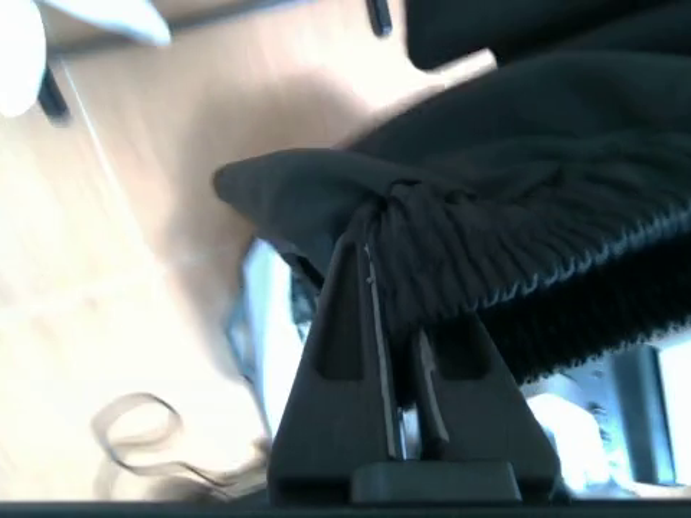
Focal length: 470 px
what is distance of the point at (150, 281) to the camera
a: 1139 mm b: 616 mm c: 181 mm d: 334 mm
a: 1139 mm
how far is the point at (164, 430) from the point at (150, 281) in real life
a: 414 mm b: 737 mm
a: 414 mm
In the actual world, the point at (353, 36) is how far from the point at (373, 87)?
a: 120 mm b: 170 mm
a: 120 mm
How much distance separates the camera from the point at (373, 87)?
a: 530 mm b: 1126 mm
b: 1126 mm
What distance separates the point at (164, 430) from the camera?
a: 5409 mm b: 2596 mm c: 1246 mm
c: 1246 mm
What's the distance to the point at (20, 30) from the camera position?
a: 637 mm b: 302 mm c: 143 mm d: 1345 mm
b: 302 mm
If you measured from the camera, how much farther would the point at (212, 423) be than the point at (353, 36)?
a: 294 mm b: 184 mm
b: 184 mm
